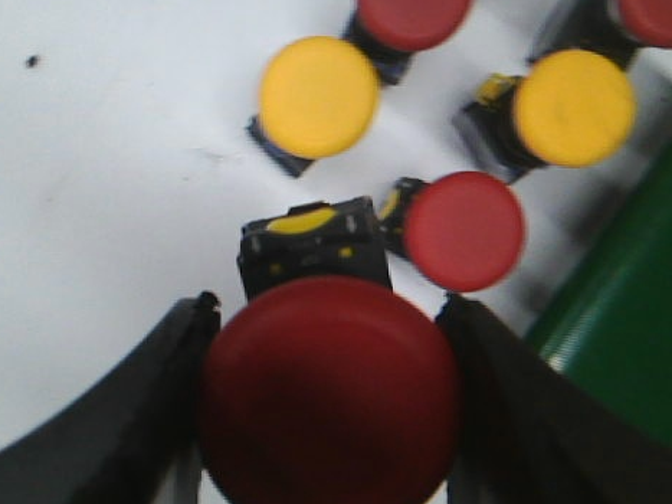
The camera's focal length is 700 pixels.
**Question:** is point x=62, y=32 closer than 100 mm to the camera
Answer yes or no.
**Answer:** No.

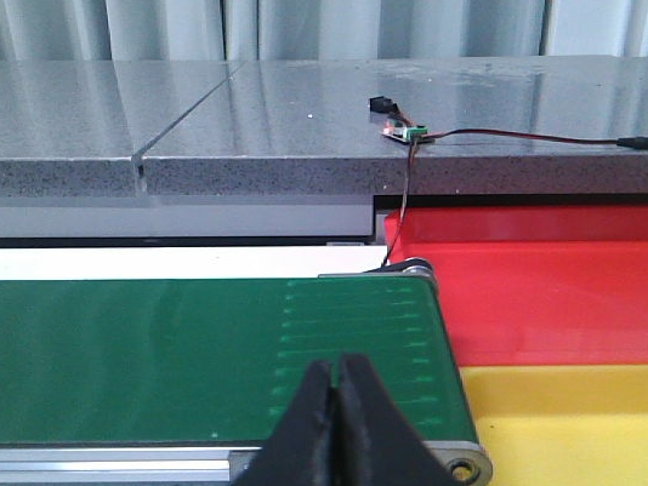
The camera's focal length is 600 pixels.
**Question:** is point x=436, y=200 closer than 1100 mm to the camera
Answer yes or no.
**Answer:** Yes.

